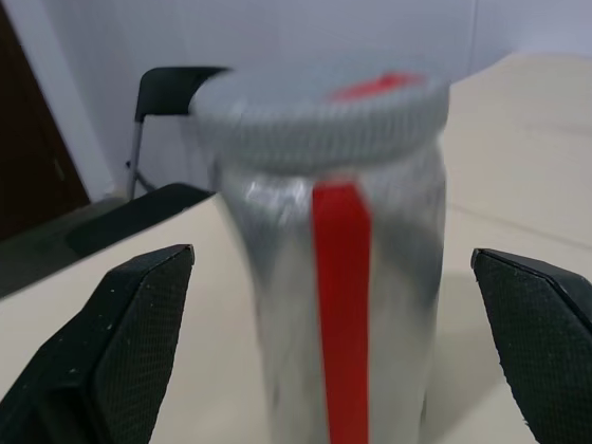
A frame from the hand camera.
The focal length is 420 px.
Depth to the spot at [321, 267], please.
a) 8.3 centimetres b) 38.9 centimetres c) 17.9 centimetres d) 84.4 centimetres
a
Distance from the spot at [288, 222] to the silvery jar @ [330, 327]?
a) 4.7 centimetres b) 2.6 centimetres
b
Given 19 centimetres, is the spot at [516, 335] nearer the camera than that?
a) Yes b) No
a
